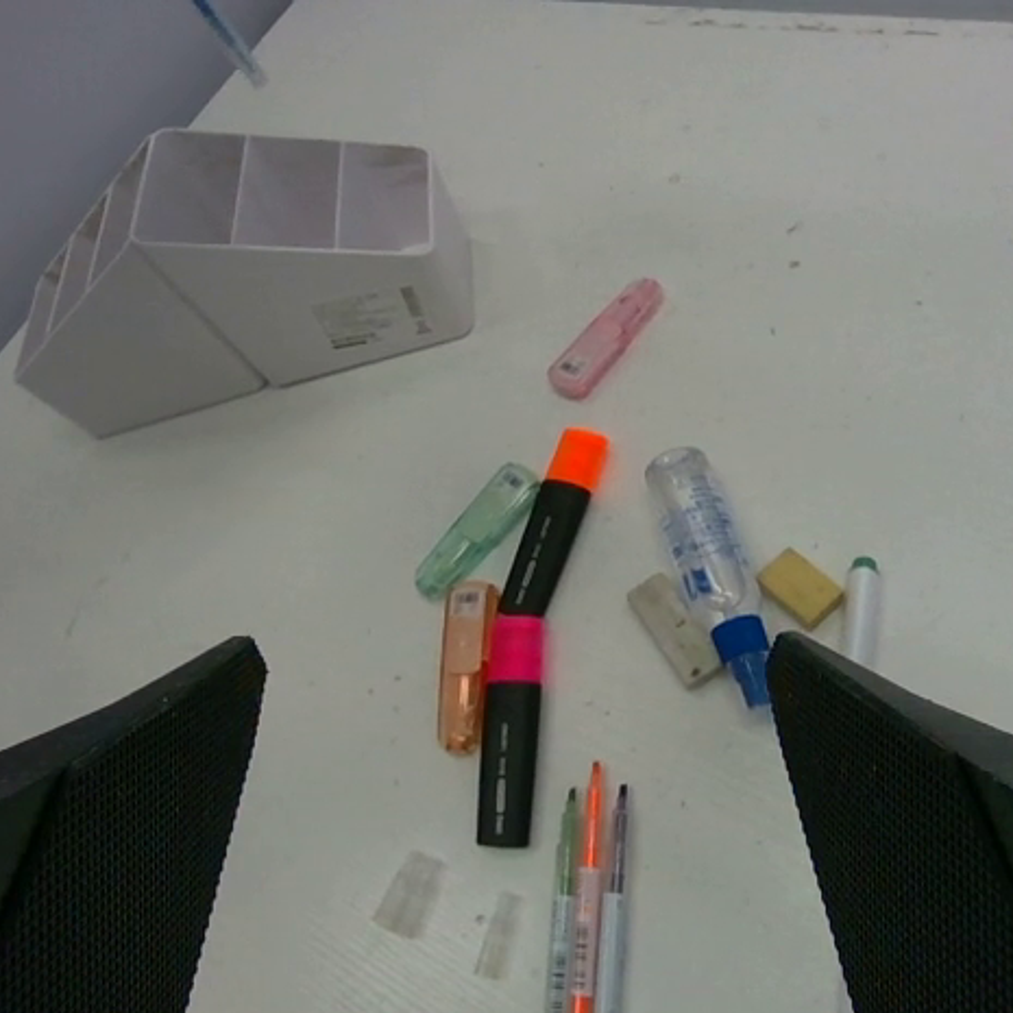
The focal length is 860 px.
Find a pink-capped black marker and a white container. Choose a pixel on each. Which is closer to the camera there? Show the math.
Pink-capped black marker: pixel (506, 730), depth: about 38.8 cm
White container: pixel (310, 306), depth: about 49.3 cm
Comparison: 38.8 < 49.3
Answer: pink-capped black marker
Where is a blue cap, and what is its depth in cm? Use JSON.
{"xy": [741, 639], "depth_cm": 36.3}
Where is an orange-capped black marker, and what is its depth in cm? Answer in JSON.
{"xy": [550, 523], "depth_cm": 43.0}
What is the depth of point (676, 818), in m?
0.362
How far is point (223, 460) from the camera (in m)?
0.547
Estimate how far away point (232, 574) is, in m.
0.501
